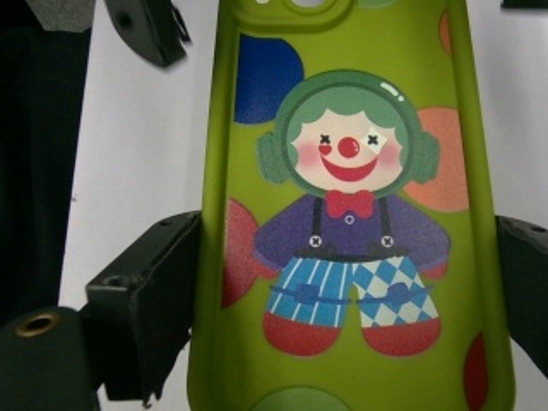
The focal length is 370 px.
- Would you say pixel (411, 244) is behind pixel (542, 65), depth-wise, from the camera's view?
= no
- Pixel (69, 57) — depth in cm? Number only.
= 32.5
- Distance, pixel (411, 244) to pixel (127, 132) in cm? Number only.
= 16.3
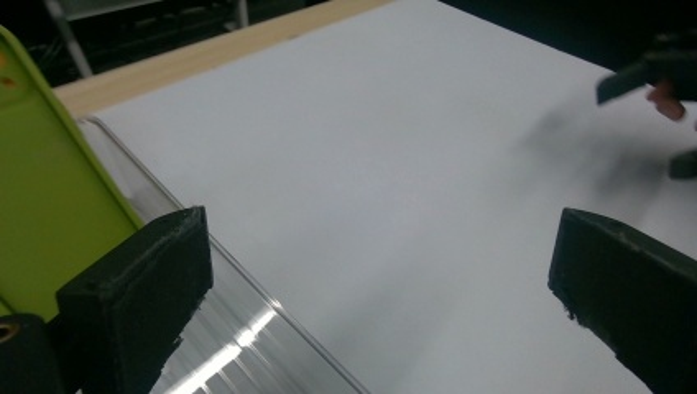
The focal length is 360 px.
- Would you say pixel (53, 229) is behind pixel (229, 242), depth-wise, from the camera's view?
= no
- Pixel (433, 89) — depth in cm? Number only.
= 40.6
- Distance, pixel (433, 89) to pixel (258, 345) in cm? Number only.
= 32.4
